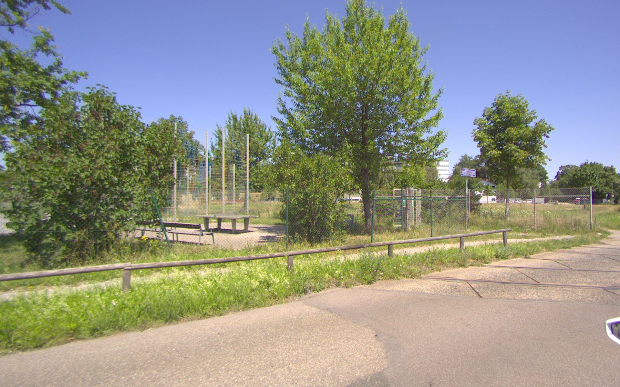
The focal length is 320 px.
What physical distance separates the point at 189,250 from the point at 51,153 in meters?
3.56

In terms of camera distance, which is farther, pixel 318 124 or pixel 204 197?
pixel 204 197

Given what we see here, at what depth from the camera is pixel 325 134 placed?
13440mm

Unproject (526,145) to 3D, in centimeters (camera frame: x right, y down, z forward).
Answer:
(1104, -250, 1636)

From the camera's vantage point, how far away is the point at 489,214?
17086mm

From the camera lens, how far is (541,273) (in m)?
6.37

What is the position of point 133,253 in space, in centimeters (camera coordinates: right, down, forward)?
(-451, 138, 802)

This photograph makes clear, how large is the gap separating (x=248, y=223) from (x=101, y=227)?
11.2 metres

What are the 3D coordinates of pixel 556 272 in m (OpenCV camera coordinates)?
(4.94, 1.48, 6.42)

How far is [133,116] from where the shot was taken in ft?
27.3

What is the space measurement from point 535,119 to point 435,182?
236 inches

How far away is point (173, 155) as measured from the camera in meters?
8.83

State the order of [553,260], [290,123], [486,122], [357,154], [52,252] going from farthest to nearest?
1. [486,122]
2. [357,154]
3. [290,123]
4. [553,260]
5. [52,252]

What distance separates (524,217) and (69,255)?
18581 mm

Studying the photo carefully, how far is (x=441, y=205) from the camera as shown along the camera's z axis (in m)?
18.2

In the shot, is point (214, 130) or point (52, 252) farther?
point (214, 130)

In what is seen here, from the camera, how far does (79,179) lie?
279 inches

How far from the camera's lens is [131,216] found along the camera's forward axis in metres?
8.04

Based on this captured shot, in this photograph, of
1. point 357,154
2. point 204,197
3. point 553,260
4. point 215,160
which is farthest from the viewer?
point 215,160

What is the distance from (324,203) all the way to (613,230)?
14100 millimetres

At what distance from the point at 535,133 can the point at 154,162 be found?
58.5 feet

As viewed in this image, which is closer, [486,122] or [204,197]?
[486,122]

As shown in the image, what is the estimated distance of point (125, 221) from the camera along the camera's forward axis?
700 cm
